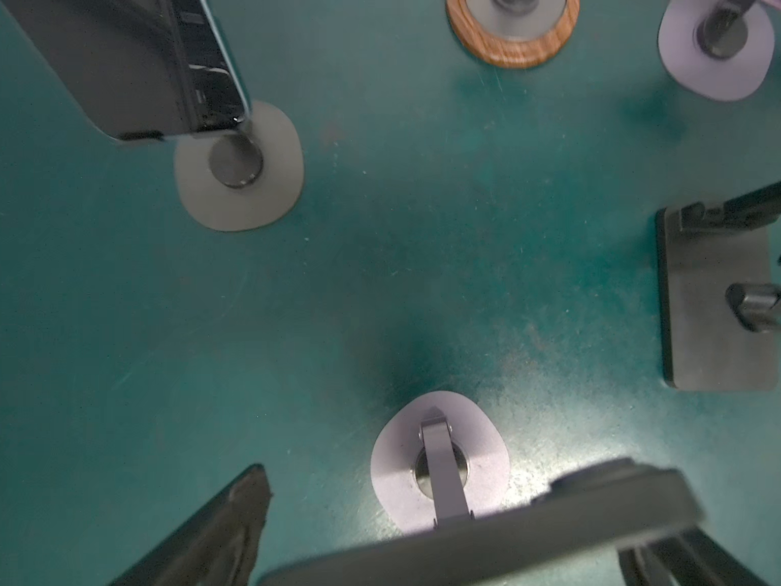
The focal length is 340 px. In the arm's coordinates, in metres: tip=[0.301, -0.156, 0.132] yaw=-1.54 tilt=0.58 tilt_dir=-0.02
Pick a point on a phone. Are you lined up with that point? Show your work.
Phone: pixel (140, 62)
Going straight down, the gripper lands at: (425, 405)
Error right in the picture: about -0.120 m
Error up in the picture: about 0.149 m
Picture right, in the arm's axes = (cos(yaw), sin(yaw)) = (cos(-1.54), sin(-1.54)) = (0.031, -1.000)
Picture up, in the arm's axes = (-sin(yaw), cos(yaw)) = (1.000, 0.031)
Move = error right * picture right + error up * picture up = -0.120 * (0.031, -1.000) + 0.149 * (1.000, 0.031) = (0.145, 0.125) m
Goal = tip + move = (0.301, -0.156) + (0.145, 0.125) = (0.446, -0.031) m
Distance to move = sqrt(0.145^2 + 0.125^2) = 0.191 m
Lined up (within 0.02 m)? 0.191 >= 0.02, so no
